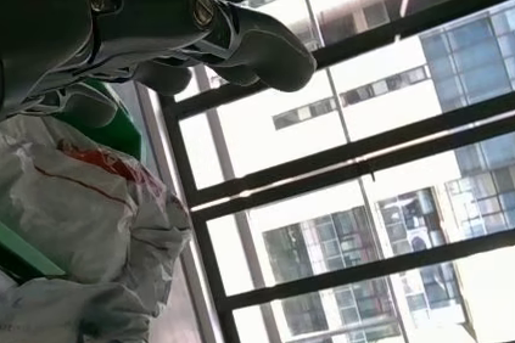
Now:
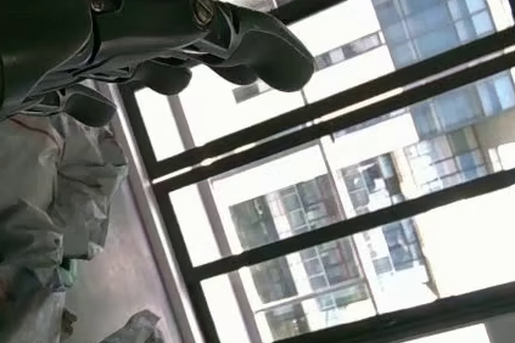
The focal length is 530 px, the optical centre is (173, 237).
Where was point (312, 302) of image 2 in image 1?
[342, 336]
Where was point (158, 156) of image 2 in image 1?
[199, 185]
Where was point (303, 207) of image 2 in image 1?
[338, 237]
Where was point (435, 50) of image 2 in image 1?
[483, 88]
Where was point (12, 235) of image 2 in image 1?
[110, 315]
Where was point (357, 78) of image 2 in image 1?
[401, 118]
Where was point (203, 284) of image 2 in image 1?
[235, 313]
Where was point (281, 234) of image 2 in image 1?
[314, 263]
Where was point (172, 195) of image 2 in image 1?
[209, 223]
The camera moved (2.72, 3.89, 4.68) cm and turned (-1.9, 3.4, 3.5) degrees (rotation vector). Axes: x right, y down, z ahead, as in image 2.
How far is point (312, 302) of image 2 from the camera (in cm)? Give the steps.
In image 1: (342, 336)
Lens distortion: small
Without the rotation = (342, 336) rotated by (1.9, -3.4, -3.5) degrees = (312, 307)
Disparity in y = 307 - 302 = 5 px, too small to triangulate
Depth by eye ≈ 240.1 cm
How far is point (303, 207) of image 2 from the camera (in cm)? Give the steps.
In image 1: (338, 237)
Lens distortion: small
Without the rotation = (338, 237) rotated by (1.9, -3.4, -3.5) degrees = (303, 211)
Disparity in y = 211 - 207 = 4 px, too small to triangulate
Depth by eye ≈ 235.3 cm
